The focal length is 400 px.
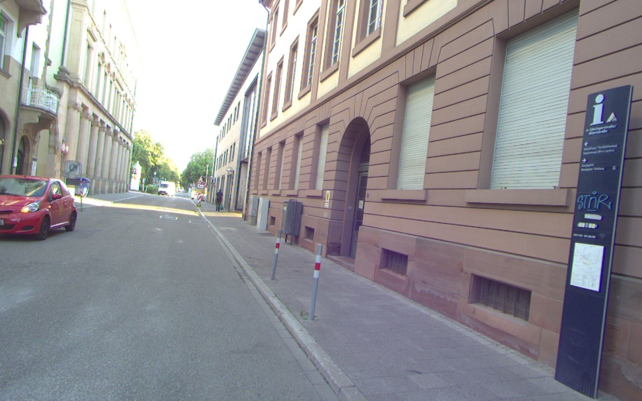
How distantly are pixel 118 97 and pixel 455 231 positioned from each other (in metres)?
44.5

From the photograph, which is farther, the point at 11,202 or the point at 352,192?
the point at 352,192

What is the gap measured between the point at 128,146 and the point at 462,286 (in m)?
54.0

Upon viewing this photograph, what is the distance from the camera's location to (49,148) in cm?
2462

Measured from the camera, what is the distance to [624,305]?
148 inches

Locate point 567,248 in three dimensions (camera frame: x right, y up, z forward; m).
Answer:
(2.71, -0.51, 4.42)

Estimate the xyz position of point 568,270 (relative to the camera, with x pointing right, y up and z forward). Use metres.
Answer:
(2.68, -0.73, 4.34)

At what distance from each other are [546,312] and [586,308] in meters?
0.71

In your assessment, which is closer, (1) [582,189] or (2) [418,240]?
(1) [582,189]

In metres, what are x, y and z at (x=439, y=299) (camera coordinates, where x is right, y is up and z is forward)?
(1.86, -1.49, 6.26)

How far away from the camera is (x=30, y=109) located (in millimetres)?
17944

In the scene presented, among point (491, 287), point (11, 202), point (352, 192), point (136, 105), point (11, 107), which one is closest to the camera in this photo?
point (491, 287)

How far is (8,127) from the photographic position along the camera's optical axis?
55.9ft

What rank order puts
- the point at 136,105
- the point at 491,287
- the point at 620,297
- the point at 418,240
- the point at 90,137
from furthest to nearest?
1. the point at 136,105
2. the point at 90,137
3. the point at 418,240
4. the point at 491,287
5. the point at 620,297

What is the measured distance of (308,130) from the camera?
14.4 meters

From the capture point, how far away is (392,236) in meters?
7.90

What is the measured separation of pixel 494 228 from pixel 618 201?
182 cm

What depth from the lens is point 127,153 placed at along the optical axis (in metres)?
51.9

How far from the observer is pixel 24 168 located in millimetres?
19582

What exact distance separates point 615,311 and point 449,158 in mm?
3282

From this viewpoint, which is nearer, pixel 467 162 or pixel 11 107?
pixel 467 162

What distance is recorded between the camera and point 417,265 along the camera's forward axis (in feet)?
22.7

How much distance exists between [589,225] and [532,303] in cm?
143
